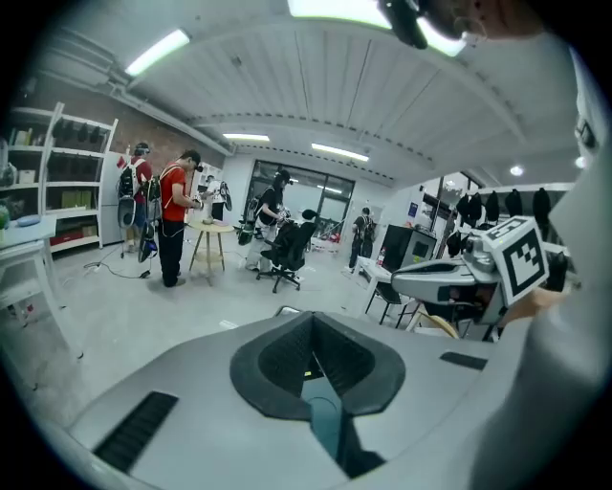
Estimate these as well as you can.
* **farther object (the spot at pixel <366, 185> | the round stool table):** The spot at pixel <366, 185>
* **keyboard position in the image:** Keyboard not visible
